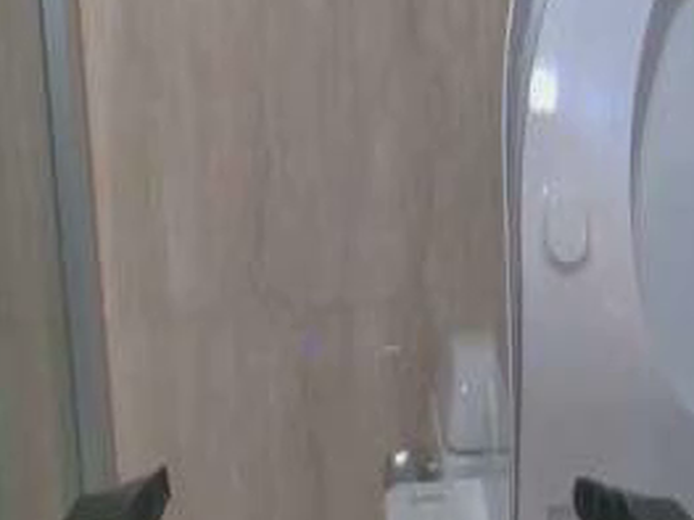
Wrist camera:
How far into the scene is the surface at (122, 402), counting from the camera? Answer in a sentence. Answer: The surface at (122, 402) sits about 1.006 meters away.
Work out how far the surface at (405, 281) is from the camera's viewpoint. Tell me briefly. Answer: Depth: 0.986 meters.
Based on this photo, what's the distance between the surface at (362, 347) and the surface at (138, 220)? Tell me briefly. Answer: Estimated: 0.280 meters.
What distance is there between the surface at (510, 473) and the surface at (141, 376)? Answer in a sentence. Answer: It comes to 0.505 meters.
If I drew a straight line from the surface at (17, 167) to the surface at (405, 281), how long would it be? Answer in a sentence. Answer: That's roughly 0.428 meters.
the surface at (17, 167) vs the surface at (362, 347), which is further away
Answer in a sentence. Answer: It would be the surface at (362, 347).
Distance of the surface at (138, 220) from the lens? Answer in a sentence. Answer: That's 0.977 meters.
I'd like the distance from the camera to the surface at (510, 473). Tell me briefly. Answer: Estimated at 0.654 meters.
